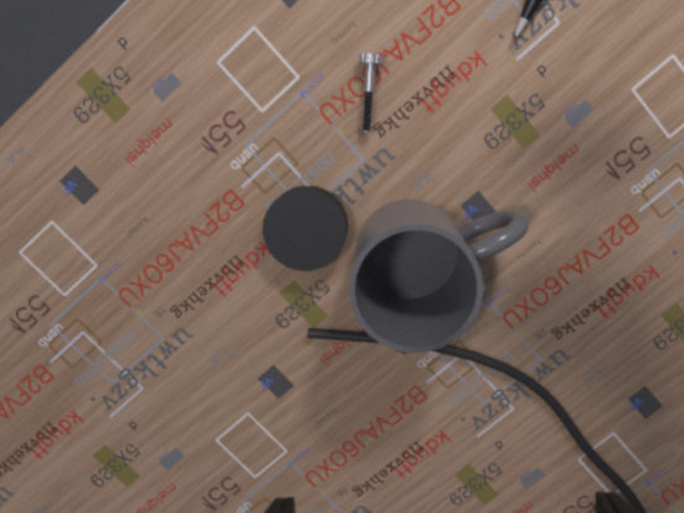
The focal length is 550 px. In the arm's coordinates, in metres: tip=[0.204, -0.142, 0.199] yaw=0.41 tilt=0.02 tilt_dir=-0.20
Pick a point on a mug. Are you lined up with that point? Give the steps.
Mug: at (423, 273)
Where the gripper would land: (405, 259)
Error right in the image ≈ 0.010 m
Error up in the image ≈ -0.009 m
Image right, in the arm's axes = (cos(yaw), sin(yaw)) = (cos(0.41), sin(0.41)) = (0.917, 0.399)
Image up, in the arm's axes = (-sin(yaw), cos(yaw)) = (-0.399, 0.917)
Move = error right × image right + error up × image up = 0.010 × (0.917, 0.399) + (-0.009) × (-0.399, 0.917) = (0.013, -0.004) m
Goal = tip + move = (0.204, -0.142) + (0.013, -0.004) = (0.217, -0.146) m
Distance to move = √(0.013² + (-0.004)²) = 0.014 m
Lined up (within 0.02 m)? 0.014 < 0.02, so yes
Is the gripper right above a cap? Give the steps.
Cap: at (306, 228)
Where the gripper would land: (405, 259)
Error right in the image ≈ -0.061 m
Error up in the image ≈ 0.025 m
Image right, in the arm's axes = (cos(yaw), sin(yaw)) = (cos(0.41), sin(0.41)) = (0.917, 0.399)
Image up, in the arm's axes = (-sin(yaw), cos(yaw)) = (-0.399, 0.917)
Move = error right × image right + error up × image up = -0.061 × (0.917, 0.399) + 0.025 × (-0.399, 0.917) = (-0.066, -0.001) m
Goal = tip + move = (0.204, -0.142) + (-0.066, -0.001) = (0.138, -0.143) m
Distance to move = √((-0.066)² + (-0.001)²) = 0.066 m
Lined up (within 0.02 m)? 0.066 ≥ 0.02, so no
